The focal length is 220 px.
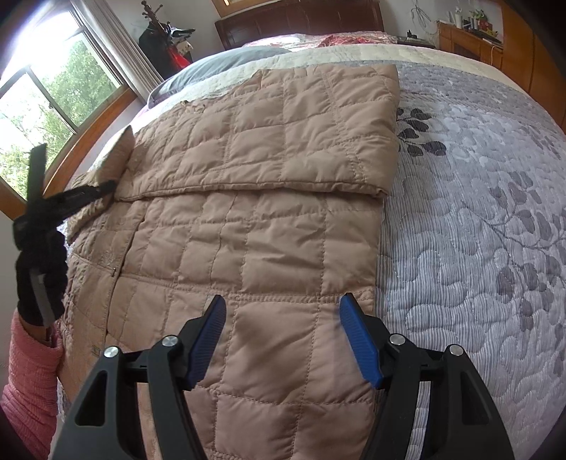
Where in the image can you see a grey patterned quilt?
[478,212]

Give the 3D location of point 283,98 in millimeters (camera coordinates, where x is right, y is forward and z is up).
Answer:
(1, 191, 148)

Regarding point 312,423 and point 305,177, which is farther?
point 305,177

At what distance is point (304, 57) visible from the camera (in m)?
0.347

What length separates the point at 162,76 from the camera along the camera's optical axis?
1403 millimetres

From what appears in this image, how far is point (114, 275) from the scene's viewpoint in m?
0.172

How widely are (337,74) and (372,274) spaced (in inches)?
8.21

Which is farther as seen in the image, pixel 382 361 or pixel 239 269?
pixel 239 269

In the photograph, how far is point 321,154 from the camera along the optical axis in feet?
0.471

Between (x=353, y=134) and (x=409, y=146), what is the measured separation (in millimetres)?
66

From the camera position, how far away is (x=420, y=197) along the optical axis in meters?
0.134

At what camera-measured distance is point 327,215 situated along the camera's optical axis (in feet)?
0.429

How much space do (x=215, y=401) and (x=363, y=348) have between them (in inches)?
3.57

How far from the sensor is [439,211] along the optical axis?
12.5 centimetres

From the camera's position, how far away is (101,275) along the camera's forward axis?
0.182 meters

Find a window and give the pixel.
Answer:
(53,88)

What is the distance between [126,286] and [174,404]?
163mm

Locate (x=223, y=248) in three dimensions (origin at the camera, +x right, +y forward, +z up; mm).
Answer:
(-40, 144, -5)

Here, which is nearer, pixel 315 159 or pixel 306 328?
pixel 306 328
